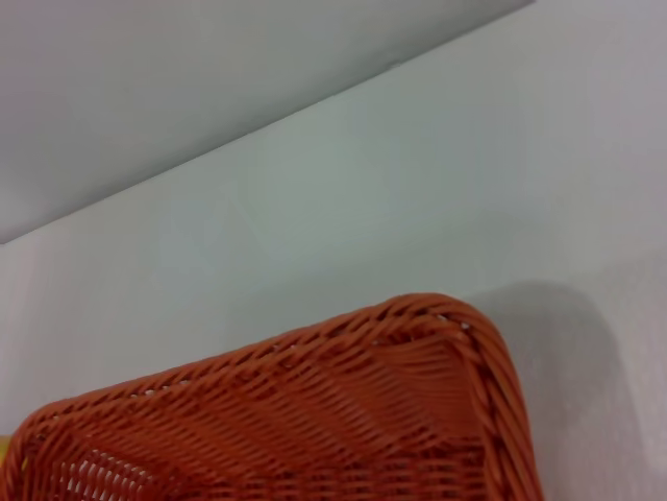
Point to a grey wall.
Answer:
(157, 94)

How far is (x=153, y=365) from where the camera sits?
452mm

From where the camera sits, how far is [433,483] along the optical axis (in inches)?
11.18

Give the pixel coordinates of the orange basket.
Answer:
(396, 418)
